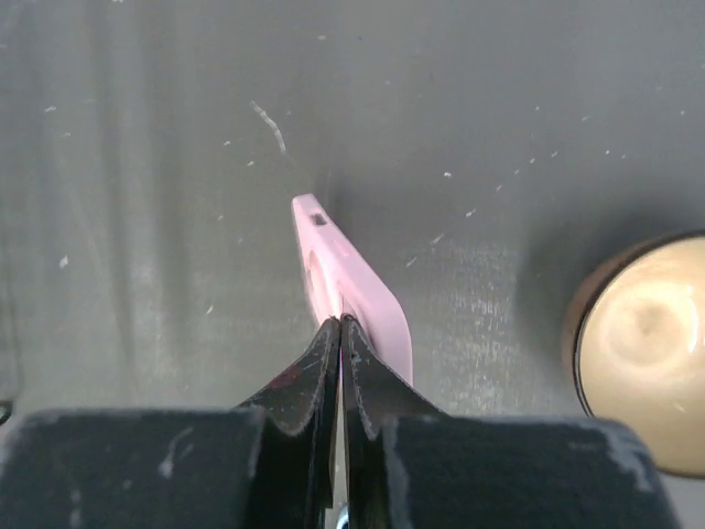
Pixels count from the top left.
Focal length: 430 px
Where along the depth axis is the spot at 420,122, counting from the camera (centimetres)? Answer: 27.8 centimetres.
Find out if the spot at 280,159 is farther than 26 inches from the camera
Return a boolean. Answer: False
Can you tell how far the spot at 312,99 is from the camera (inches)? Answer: 11.1 inches.
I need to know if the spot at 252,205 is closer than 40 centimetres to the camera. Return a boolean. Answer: True
